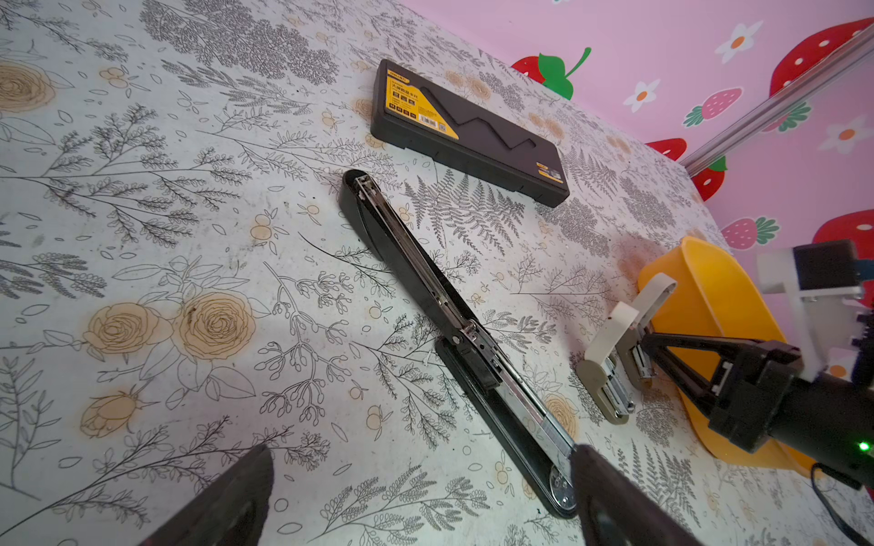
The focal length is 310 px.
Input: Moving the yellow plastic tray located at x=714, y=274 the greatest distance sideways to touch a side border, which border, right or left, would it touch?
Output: left
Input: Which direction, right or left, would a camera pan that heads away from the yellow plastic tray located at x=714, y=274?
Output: left
